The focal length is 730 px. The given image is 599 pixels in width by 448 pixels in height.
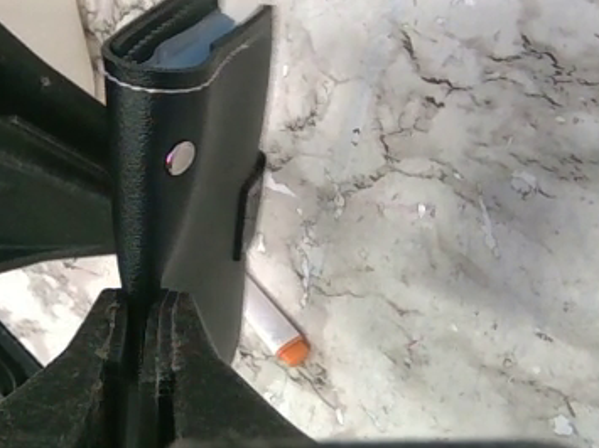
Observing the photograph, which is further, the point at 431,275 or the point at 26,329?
the point at 26,329

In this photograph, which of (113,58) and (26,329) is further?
(26,329)

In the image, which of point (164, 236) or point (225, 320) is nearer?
point (164, 236)

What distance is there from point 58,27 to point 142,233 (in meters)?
0.251

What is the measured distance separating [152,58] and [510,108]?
139mm

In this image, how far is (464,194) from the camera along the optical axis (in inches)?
9.57

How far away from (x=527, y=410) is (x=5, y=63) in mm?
185

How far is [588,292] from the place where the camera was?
224 mm

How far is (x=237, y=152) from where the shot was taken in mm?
145

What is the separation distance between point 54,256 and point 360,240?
130mm

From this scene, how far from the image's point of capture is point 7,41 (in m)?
0.154

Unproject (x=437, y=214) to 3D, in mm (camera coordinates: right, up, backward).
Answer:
(44, 3, -250)

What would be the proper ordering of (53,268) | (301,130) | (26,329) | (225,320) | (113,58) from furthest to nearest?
1. (26,329)
2. (53,268)
3. (301,130)
4. (225,320)
5. (113,58)

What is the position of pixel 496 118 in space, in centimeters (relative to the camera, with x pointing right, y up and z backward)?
(5.9, 3.2, -23.4)

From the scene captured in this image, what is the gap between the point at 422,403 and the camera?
263mm

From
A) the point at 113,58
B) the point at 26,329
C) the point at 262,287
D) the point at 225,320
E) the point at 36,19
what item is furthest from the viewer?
the point at 26,329

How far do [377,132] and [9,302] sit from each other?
28.7cm

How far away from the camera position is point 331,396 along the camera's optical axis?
11.34 inches

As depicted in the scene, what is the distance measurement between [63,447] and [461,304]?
195 millimetres

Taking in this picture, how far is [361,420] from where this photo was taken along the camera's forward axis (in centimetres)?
28.0

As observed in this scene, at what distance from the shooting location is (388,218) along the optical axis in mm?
262

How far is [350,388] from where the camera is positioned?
11.11 inches

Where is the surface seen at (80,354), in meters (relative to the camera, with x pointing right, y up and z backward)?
(-0.031, -0.019, -0.101)
